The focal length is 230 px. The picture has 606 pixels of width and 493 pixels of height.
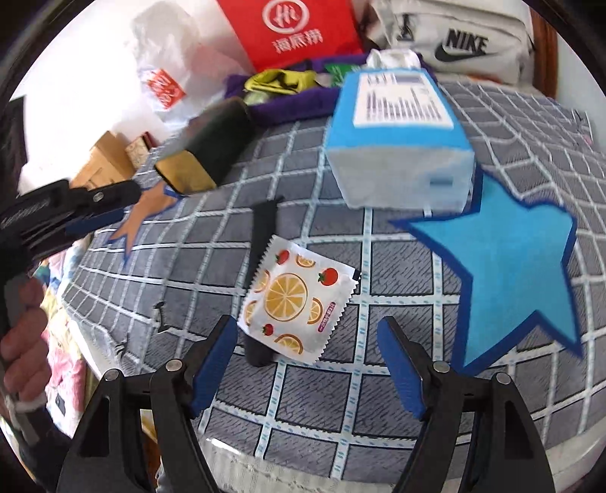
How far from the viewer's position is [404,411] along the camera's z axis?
0.091m

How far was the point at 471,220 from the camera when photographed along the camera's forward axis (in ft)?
0.420

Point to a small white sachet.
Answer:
(299, 299)

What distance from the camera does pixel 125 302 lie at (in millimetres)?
198

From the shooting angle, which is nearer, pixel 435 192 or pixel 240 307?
pixel 435 192

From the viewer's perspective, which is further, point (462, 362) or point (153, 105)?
point (153, 105)

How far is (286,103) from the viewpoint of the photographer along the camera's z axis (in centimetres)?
24.3

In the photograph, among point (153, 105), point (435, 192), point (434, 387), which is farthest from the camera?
point (153, 105)

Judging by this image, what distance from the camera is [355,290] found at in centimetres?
13.3

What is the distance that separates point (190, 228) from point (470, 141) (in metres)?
0.295

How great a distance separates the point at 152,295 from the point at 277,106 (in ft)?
0.852

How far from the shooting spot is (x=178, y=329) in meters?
0.158

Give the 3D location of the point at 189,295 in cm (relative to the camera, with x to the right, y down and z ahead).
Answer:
(-9.7, 3.0, 17.1)

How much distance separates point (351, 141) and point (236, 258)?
117mm

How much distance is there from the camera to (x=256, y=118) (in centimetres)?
26.8

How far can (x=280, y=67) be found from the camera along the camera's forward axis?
0.360 m

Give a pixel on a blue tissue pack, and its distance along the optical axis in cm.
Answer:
(398, 125), 11.5 cm

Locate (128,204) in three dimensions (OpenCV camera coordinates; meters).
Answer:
(-0.127, -0.037, 0.126)

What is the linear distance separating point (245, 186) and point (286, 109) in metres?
0.123

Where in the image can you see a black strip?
[261, 242]

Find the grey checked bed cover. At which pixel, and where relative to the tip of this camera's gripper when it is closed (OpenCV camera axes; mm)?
[378,409], offset (34, 39, -33)
